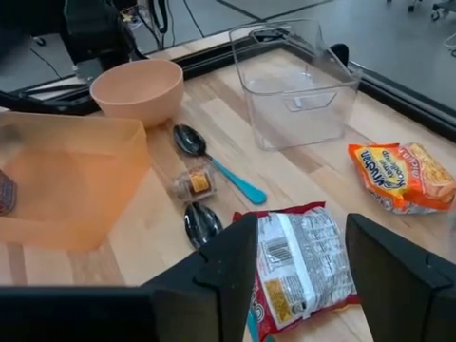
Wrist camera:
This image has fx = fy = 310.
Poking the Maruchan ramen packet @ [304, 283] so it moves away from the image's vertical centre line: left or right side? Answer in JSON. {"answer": "left"}
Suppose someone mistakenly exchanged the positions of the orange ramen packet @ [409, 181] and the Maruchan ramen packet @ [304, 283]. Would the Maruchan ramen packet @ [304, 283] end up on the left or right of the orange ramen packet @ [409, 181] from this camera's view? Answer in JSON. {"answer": "right"}
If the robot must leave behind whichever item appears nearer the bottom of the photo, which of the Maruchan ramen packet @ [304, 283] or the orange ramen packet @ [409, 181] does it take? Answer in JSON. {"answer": "the orange ramen packet"}
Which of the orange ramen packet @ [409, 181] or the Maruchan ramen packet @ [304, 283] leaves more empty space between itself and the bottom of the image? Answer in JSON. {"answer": "the orange ramen packet"}
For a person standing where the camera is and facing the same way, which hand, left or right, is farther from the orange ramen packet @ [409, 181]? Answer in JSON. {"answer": "left"}
